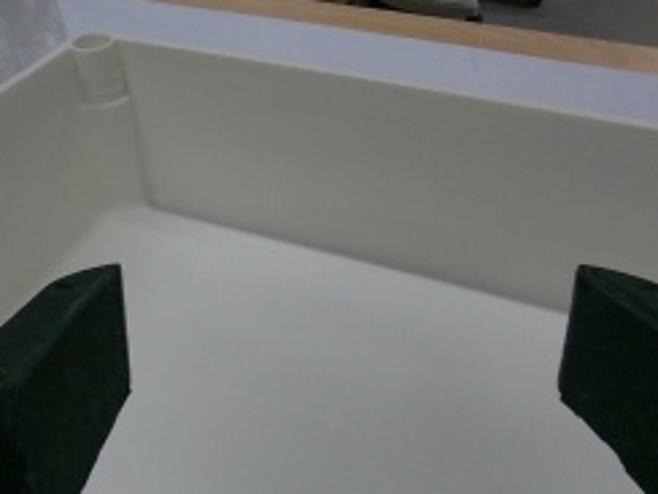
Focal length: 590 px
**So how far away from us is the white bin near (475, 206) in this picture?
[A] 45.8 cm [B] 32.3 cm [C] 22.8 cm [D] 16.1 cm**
C

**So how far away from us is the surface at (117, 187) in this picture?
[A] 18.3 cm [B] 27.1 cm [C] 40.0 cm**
B

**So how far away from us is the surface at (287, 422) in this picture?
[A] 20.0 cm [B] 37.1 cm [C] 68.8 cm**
A

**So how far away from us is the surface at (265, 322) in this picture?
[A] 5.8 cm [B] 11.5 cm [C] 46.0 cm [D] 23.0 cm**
D

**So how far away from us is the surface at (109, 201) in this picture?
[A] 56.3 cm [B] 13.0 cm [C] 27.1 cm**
C

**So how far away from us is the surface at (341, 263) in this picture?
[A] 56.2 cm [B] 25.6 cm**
B

